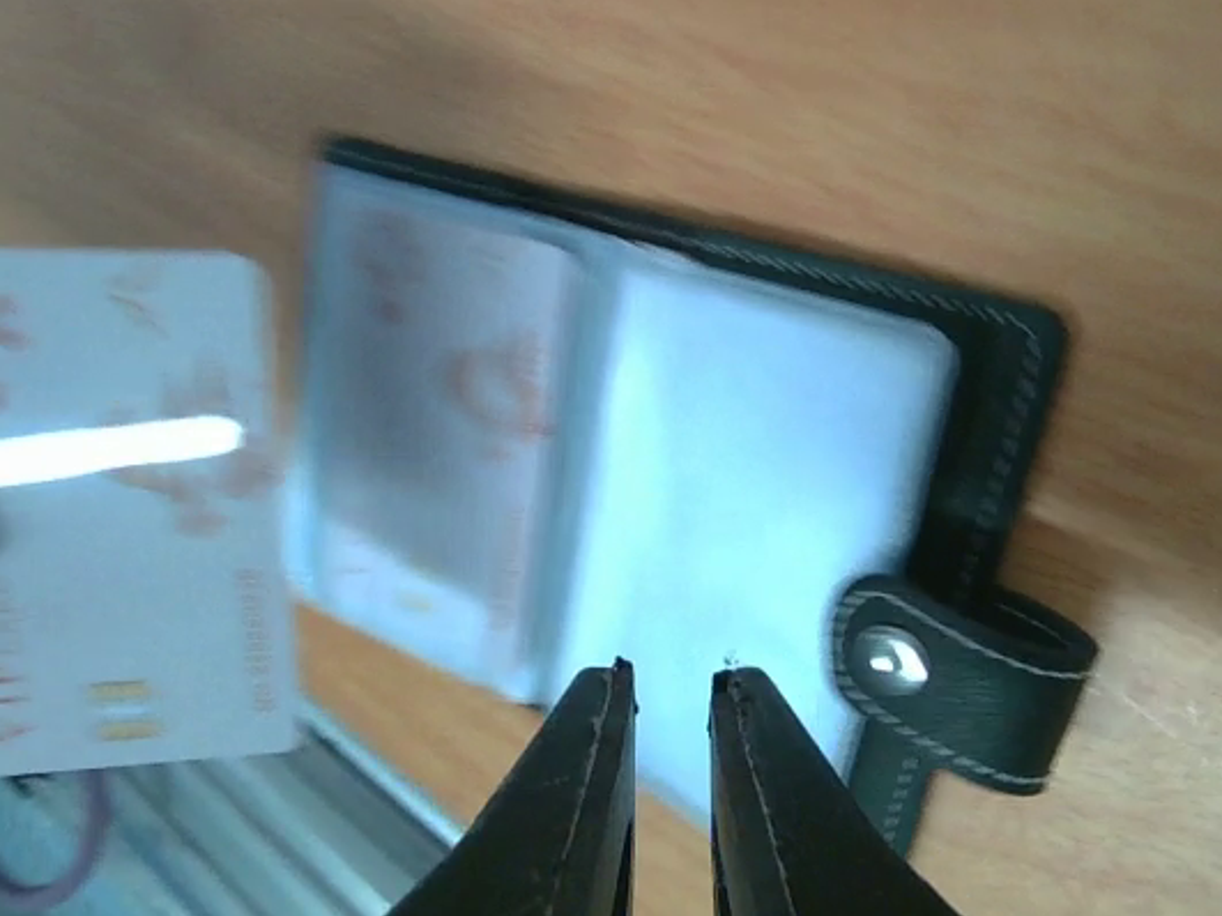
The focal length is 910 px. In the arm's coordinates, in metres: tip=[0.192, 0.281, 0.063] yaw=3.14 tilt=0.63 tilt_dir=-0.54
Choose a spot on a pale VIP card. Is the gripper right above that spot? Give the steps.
Pale VIP card: pixel (116, 629)
Going straight down, the gripper lands at: (832, 589)
Gap right in the picture ~ -0.093 m
Gap up in the picture ~ -0.007 m
Picture right, in the arm's axes = (cos(yaw), sin(yaw)) = (cos(3.14), sin(3.14)) = (-1.000, 0.002)
Picture up, in the arm's axes = (-sin(yaw), cos(yaw)) = (-0.002, -1.000)
Move = gap right * picture right + gap up * picture up = -0.093 * (-1.000, 0.002) + (-0.007) * (-0.002, -1.000) = (0.093, 0.007) m
New position = tip + move = (0.192, 0.281) + (0.093, 0.007) = (0.285, 0.288) m
Length of the move = sqrt(0.093**2 + 0.007**2) = 0.093 m
Lined up (within 0.02 m)? 0.093 >= 0.02, so no
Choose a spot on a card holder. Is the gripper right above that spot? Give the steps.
Card holder: pixel (608, 429)
Going straight down, the gripper lands at: (832, 589)
Gap right in the picture ~ -0.043 m
Gap up in the picture ~ 0.019 m
Picture right, in the arm's axes = (cos(yaw), sin(yaw)) = (cos(3.14), sin(3.14)) = (-1.000, 0.002)
Picture up, in the arm's axes = (-sin(yaw), cos(yaw)) = (-0.002, -1.000)
Move = gap right * picture right + gap up * picture up = -0.043 * (-1.000, 0.002) + 0.019 * (-0.002, -1.000) = (0.043, -0.019) m
New position = tip + move = (0.192, 0.281) + (0.043, -0.019) = (0.235, 0.262) m
Length of the move = sqrt(0.043**2 + (-0.019)**2) = 0.047 m
Lined up (within 0.02 m)? 0.047 >= 0.02, so no
